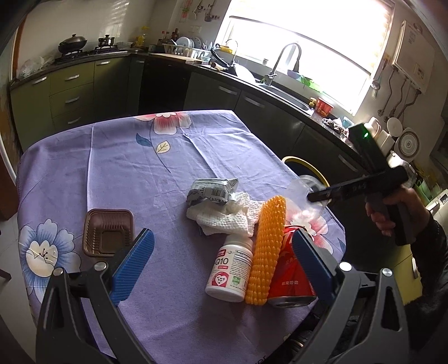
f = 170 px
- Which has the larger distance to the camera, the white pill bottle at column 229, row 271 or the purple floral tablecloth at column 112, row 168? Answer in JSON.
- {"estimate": "purple floral tablecloth"}
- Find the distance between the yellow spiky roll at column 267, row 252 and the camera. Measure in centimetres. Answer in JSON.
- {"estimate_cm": 18.2}
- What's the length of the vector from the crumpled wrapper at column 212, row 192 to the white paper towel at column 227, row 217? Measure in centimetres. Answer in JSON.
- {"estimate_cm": 4.4}
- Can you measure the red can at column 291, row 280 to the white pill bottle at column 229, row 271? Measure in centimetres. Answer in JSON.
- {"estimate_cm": 7.3}
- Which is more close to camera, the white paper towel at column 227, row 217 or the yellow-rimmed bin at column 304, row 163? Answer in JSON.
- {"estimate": "white paper towel"}
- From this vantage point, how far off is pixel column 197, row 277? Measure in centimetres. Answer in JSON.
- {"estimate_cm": 19.7}
